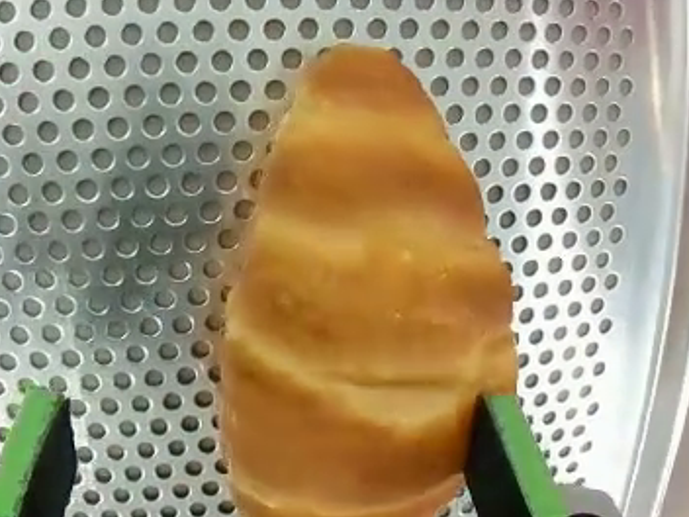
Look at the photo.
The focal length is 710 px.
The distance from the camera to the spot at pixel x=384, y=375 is 0.14 m.
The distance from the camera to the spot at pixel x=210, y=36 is 0.15 m.
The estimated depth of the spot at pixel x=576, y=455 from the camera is 0.21 m.
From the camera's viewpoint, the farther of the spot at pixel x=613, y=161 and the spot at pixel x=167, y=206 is the spot at pixel x=613, y=161.
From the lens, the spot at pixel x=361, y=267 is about 0.13 m away.
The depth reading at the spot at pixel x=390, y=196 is 0.13 m.
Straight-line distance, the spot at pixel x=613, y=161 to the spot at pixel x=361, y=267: 0.09 m.
